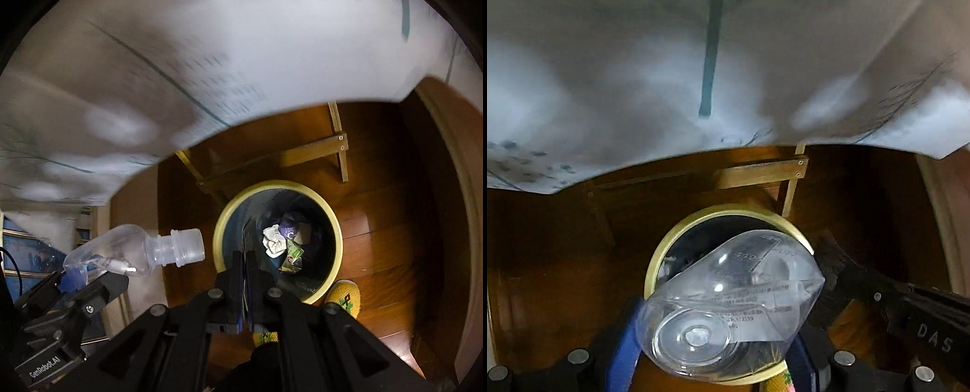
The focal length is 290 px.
> depth from camera for the surface at (x=797, y=13)
[mm] No need to be exact. Spell it out.
seventy millimetres
> depth from camera for the yellow-rimmed trash bin located at (x=658, y=260)
[mm] No need to be exact. Spell it out.
three hundred thirty-three millimetres
> depth from camera for the surface at (x=749, y=309)
[mm] No need to be exact. Spell it out.
eighty-six millimetres
> depth from camera for the surface at (x=751, y=192)
[mm] No need to be exact. Spell it out.
six hundred fifty-three millimetres
> depth from camera for the surface at (x=695, y=68)
[mm] No need to be exact. Spell it out.
eighty-six millimetres
> depth from camera for the surface at (x=531, y=347)
[mm] No need to be exact. Spell it out.
four hundred thirty-eight millimetres
> Is it more than 1000 millimetres from the camera to the surface at (x=519, y=207)? Return a boolean.
false
